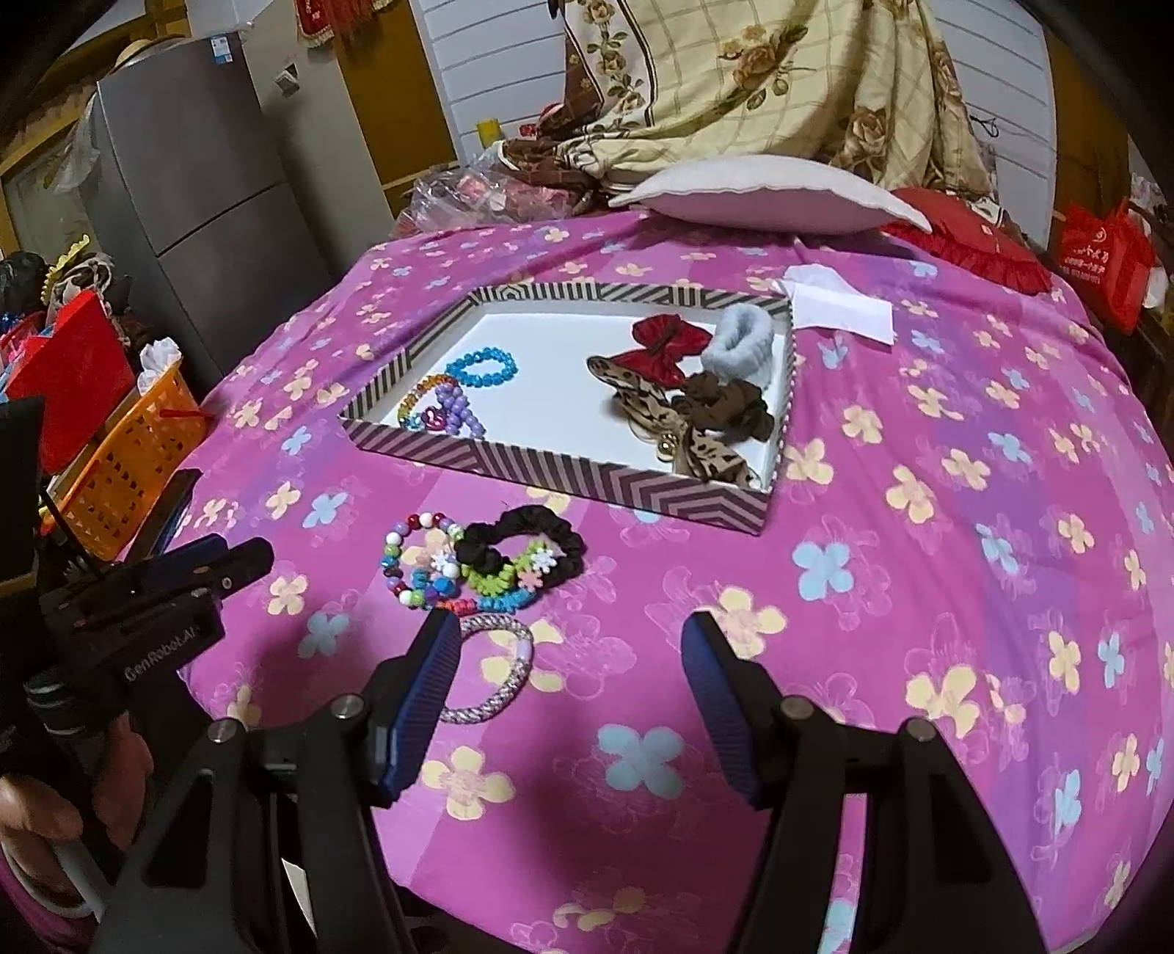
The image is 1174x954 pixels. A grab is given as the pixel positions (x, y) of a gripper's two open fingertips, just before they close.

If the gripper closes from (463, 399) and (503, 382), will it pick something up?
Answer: No

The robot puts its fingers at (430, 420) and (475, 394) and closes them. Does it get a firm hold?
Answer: Yes

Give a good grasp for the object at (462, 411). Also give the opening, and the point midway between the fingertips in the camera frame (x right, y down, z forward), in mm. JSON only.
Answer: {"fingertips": [[432, 418], [474, 396]], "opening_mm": 38, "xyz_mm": [-92, -76, 348]}

